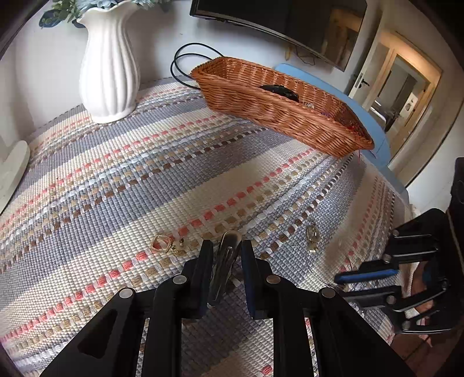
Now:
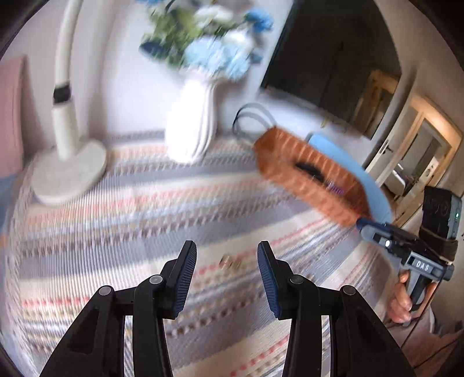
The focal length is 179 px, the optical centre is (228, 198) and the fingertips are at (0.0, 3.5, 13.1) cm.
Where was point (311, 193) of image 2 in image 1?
[285, 118]
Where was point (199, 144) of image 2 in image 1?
[119, 93]
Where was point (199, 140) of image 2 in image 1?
[117, 89]
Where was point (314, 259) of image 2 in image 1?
[310, 208]
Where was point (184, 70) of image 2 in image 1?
[79, 16]
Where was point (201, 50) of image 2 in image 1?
out of view
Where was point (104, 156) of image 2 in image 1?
[26, 150]
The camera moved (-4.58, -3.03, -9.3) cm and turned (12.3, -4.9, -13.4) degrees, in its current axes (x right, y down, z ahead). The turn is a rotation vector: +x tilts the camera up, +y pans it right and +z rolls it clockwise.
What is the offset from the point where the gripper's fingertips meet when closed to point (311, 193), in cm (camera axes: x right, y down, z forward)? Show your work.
Match in image 1: (285, 118)
Lens distortion: too large to triangulate
Estimated depth ≈ 32.0 cm
Right of the camera ≈ 16.0 cm
Down from the camera ≈ -0.9 cm
Offset = (right, down, depth) - fingertips = (16.0, -0.9, 32.0) - (0.0, 3.5, 13.1) = (16.0, -4.4, 18.9) cm
Between the fingers? no
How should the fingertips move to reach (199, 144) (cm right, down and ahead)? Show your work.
Match in image 1: (119, 93)
Lens distortion: too large to triangulate
Estimated depth ≈ 30.0 cm
Right of the camera ≈ -4.9 cm
Down from the camera ≈ -9.4 cm
Offset = (right, down, depth) - fingertips = (-4.9, -9.4, 30.0) - (0.0, 3.5, 13.1) = (-4.9, -12.9, 16.9) cm
Between the fingers? no
